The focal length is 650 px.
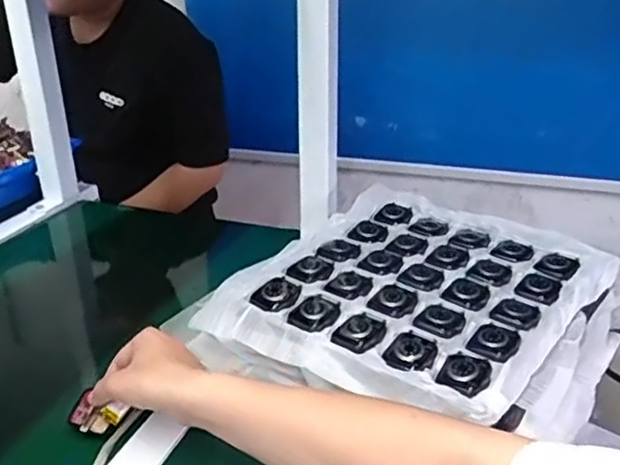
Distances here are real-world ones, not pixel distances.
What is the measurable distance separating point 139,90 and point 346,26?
1.407 ft

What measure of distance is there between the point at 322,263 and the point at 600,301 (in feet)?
0.855

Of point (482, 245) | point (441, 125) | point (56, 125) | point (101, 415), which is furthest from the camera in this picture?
point (441, 125)

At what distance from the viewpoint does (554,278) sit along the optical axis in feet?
1.993

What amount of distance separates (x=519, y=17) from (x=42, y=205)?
701 millimetres

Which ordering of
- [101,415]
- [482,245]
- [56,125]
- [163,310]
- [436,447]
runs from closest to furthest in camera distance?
1. [436,447]
2. [101,415]
3. [482,245]
4. [56,125]
5. [163,310]

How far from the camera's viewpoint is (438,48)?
0.916 meters

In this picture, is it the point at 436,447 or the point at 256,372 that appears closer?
the point at 436,447

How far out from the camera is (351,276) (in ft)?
2.040

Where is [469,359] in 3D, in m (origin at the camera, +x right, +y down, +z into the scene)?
(0.125, 0.099, 0.510)

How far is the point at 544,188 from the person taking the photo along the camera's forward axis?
1162 millimetres

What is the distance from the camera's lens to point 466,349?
522 millimetres

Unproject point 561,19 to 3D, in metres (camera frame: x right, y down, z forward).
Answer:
(0.275, -0.233, 0.714)

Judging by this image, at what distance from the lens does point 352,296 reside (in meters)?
0.604

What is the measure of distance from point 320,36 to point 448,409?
43.6cm

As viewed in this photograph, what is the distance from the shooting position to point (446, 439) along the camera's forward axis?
15.43 inches

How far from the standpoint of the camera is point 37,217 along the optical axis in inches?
37.44

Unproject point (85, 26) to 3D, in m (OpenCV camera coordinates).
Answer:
(-0.387, -0.355, 1.119)

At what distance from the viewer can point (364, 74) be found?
1.111 meters

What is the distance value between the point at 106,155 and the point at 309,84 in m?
0.684

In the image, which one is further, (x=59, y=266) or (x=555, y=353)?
(x=59, y=266)

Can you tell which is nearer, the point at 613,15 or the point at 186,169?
the point at 613,15

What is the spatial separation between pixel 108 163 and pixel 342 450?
40.55 inches
